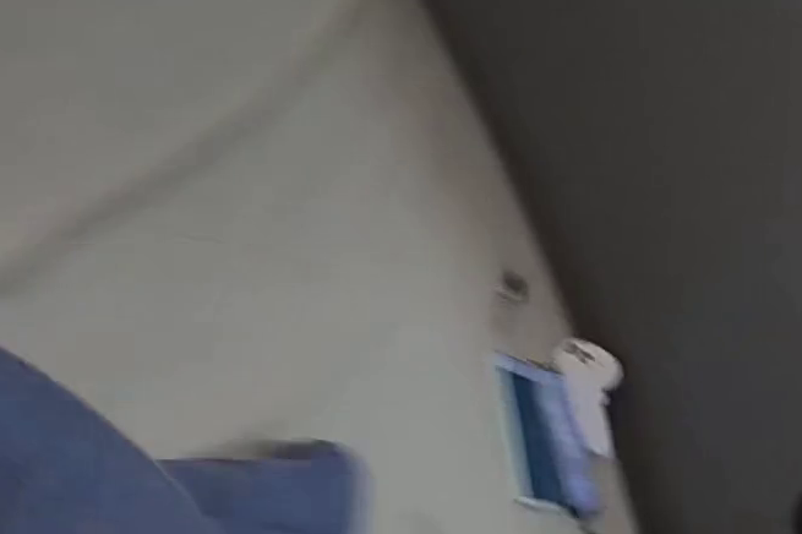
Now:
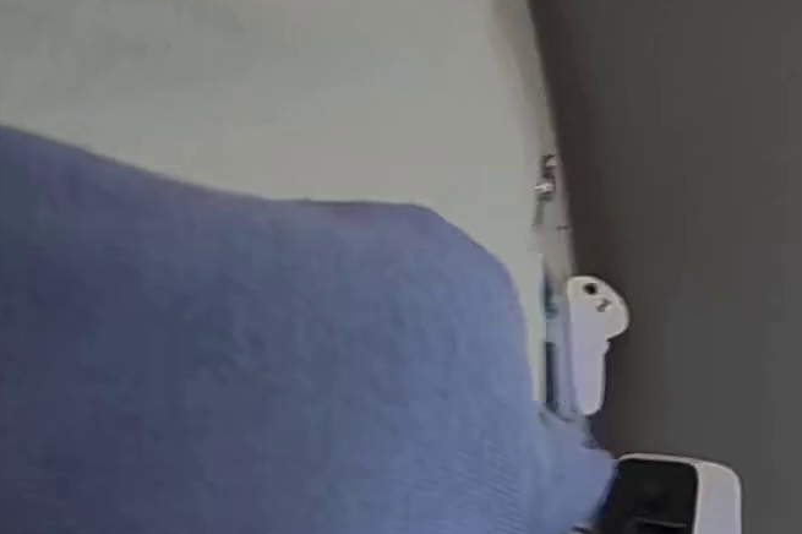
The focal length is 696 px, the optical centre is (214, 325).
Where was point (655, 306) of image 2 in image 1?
[648, 349]
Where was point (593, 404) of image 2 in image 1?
[604, 448]
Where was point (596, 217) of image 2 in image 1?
[585, 291]
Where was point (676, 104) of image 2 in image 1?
[621, 176]
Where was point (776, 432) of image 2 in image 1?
[776, 419]
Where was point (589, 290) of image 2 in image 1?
[575, 352]
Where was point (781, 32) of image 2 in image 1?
[689, 77]
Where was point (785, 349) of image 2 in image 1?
[763, 348]
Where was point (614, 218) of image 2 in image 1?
[598, 288]
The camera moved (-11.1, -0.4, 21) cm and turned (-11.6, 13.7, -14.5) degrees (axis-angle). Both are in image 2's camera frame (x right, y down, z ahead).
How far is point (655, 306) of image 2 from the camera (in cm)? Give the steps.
Match in image 1: (648, 349)
Lens distortion: too large to triangulate
Depth: about 58.6 cm
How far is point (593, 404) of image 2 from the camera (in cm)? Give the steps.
Match in image 1: (604, 448)
Lens distortion: too large to triangulate
Depth: about 55.7 cm
